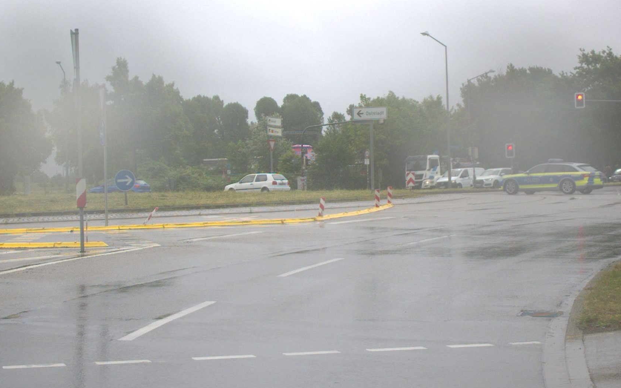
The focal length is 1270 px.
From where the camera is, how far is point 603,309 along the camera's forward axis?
12.3 meters

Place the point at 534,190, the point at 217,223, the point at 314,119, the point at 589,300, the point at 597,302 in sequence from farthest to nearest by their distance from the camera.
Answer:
the point at 534,190 > the point at 314,119 > the point at 217,223 > the point at 589,300 > the point at 597,302

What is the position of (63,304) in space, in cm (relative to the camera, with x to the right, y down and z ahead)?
(-411, 183, 2113)

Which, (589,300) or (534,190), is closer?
(589,300)

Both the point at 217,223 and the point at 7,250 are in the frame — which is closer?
the point at 7,250

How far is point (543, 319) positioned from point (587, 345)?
192 cm

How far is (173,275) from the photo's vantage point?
21.4 m

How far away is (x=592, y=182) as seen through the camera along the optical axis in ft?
187

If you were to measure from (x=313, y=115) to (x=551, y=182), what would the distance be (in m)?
16.2

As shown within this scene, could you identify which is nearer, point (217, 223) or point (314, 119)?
point (217, 223)

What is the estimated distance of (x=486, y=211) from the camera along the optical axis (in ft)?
116

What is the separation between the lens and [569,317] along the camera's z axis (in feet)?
41.7

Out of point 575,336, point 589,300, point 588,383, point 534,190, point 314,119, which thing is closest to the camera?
point 588,383

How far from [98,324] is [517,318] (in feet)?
34.1

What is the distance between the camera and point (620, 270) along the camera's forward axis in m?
16.1

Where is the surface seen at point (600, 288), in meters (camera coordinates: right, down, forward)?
(3.23, 1.04, 14.22)

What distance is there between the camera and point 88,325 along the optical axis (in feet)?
69.8

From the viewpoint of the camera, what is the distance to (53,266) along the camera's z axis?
18370mm

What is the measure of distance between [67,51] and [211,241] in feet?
14.8

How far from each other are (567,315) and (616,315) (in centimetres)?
121

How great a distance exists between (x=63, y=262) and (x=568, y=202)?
4171cm

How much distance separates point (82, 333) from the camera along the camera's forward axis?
21184 mm

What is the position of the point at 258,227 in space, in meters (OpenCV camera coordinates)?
(-1.14, 0.73, 28.16)
